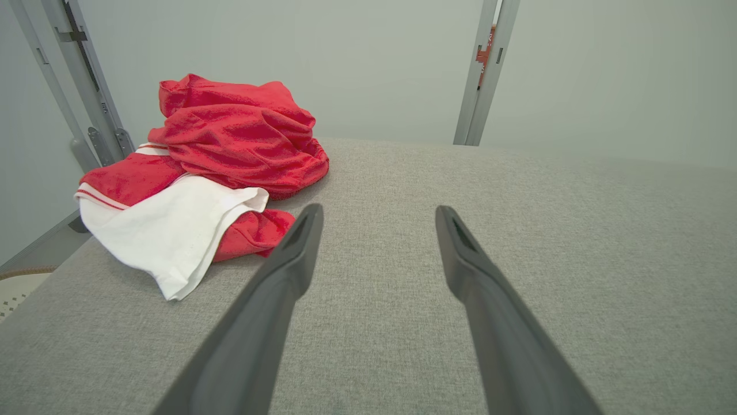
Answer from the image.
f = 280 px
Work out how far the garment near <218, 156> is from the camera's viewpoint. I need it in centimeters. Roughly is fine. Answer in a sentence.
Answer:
From the lens, the garment near <218, 156> is about 25 centimeters away.
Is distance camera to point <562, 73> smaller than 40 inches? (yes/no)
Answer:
Yes.
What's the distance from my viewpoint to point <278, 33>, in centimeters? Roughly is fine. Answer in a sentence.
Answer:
From the lens, point <278, 33> is about 67 centimeters away.
